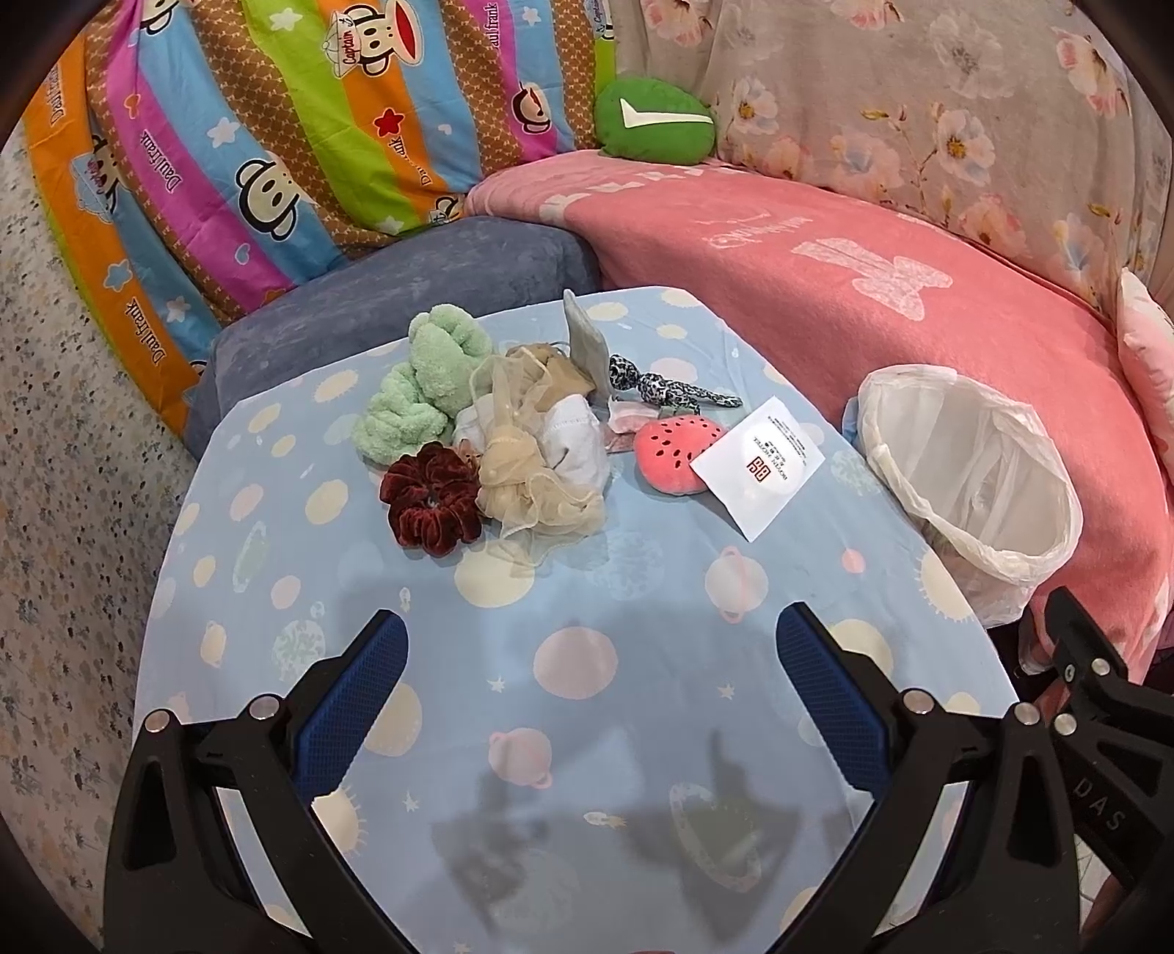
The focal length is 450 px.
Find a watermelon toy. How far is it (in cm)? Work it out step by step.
Position in the image: (670, 445)
Edge pixels: (661, 492), (685, 415)
Size in the image = √((685 − 661)² + (492 − 415)²) = 81 px
Actual size ≈ 5.7 cm
Distance = focal length × actual size / size in the image = 450 × 5.7 / 81 = 31.7 cm
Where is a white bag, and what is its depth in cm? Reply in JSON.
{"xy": [968, 459], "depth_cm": 37.5}
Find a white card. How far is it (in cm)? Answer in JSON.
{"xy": [760, 461], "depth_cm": 30.3}
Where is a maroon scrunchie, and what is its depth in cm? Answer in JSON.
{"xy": [430, 492], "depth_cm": 30.5}
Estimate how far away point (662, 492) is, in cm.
30.6
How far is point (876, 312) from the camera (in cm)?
42.3
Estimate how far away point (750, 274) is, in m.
0.523
